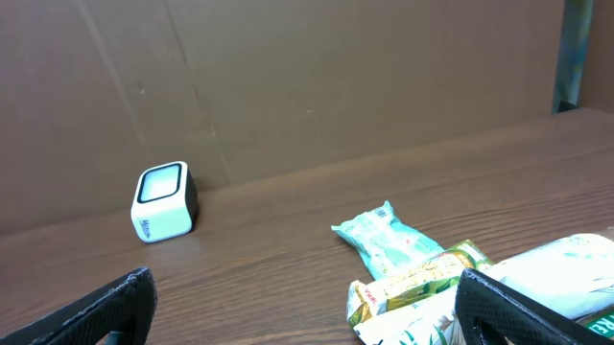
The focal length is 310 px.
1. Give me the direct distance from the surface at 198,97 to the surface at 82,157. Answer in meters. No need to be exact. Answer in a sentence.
The straight-line distance between the surface at 198,97 and the surface at 82,157 is 0.28 meters.
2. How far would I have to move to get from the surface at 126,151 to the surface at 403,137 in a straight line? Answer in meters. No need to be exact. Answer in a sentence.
The direct distance between the surface at 126,151 and the surface at 403,137 works out to 0.57 meters.
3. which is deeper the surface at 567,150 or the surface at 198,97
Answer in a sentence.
Comparing how far the surface at 567,150 and the surface at 198,97 are from the camera, the farther is the surface at 198,97.
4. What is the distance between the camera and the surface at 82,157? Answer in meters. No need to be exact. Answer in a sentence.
From the lens, the surface at 82,157 is about 0.64 meters away.
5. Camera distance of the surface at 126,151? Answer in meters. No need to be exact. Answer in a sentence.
The camera sees the surface at 126,151 at a depth of 0.64 meters.
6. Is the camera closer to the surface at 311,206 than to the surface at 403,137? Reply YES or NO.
YES
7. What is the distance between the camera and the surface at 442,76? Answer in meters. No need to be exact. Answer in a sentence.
The surface at 442,76 lies at roughly 0.60 meters from the camera.
